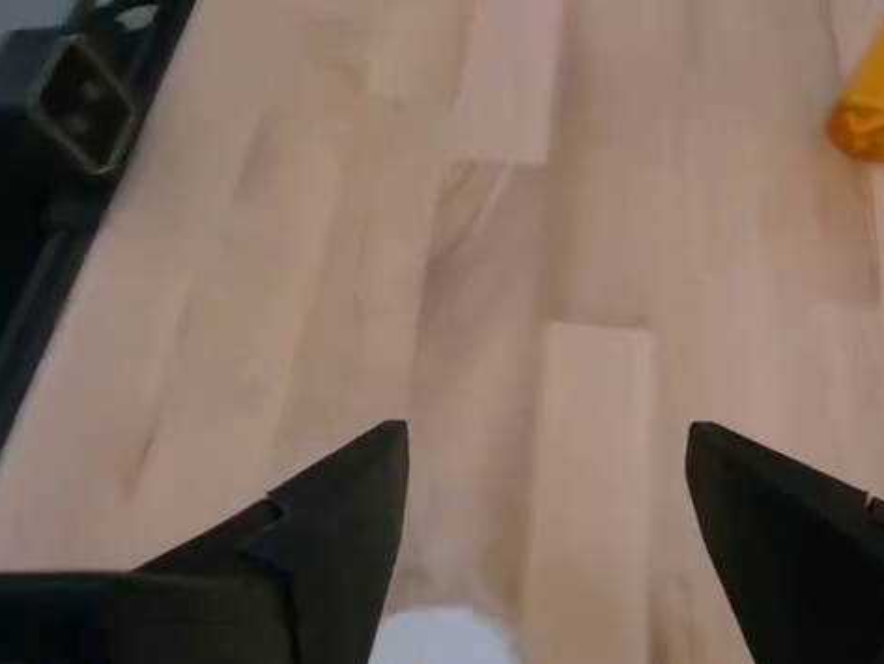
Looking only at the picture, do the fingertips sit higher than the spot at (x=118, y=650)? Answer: yes
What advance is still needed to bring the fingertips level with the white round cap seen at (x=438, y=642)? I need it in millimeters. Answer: 54 mm
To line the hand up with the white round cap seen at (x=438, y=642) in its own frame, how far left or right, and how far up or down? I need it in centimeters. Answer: 3.1 cm left; 10.5 cm down
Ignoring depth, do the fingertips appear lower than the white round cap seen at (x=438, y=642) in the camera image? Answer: no
